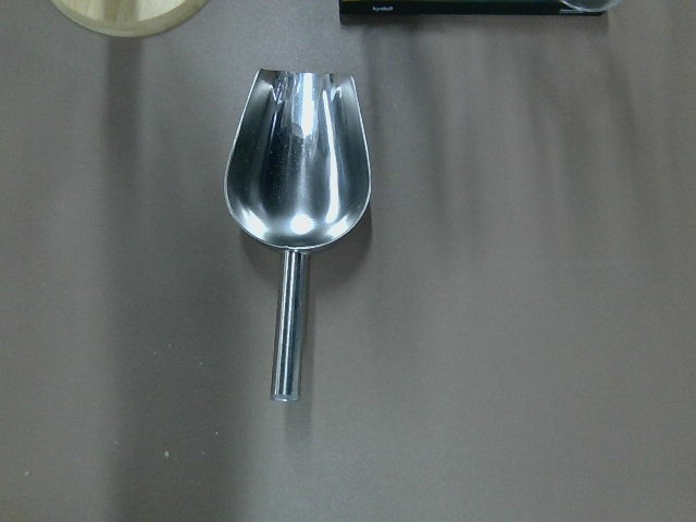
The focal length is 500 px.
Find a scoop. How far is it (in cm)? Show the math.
Position in the image: (297, 196)
Edge pixels: (283, 400), (305, 72)
Span in the image = √((305 − 283)² + (400 − 72)²) = 329 px
True span ≈ 23.0 cm
Distance from the camera = focal length × true span ÷ span in the image = 500 × 23.0 ÷ 329 = 35.0 cm
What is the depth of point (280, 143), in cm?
35.2
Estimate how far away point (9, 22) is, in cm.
37.9
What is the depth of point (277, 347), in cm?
31.2
